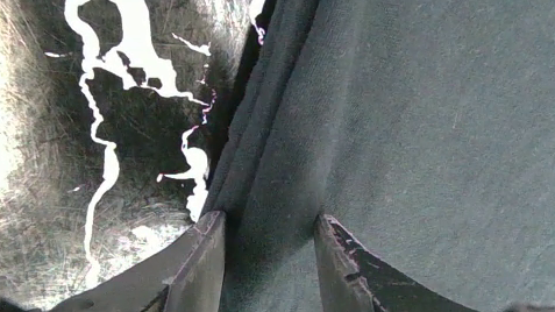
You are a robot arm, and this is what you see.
1. Measure the gap from the fingertips to the dark fabric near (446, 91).
Options: 3 cm | 5 cm | 8 cm | 14 cm
8 cm
